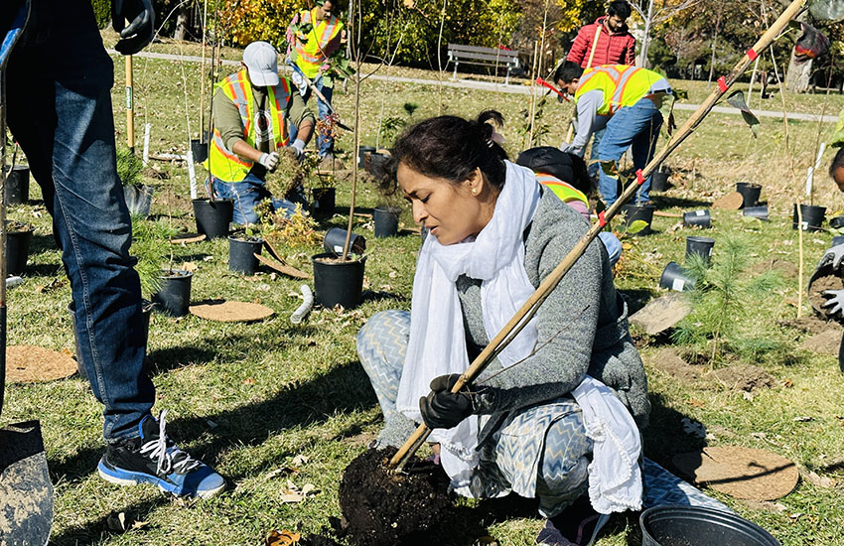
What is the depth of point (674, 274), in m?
5.53
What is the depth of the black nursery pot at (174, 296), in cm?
432.4
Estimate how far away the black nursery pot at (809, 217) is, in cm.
807.8
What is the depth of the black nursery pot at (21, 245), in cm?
470.3
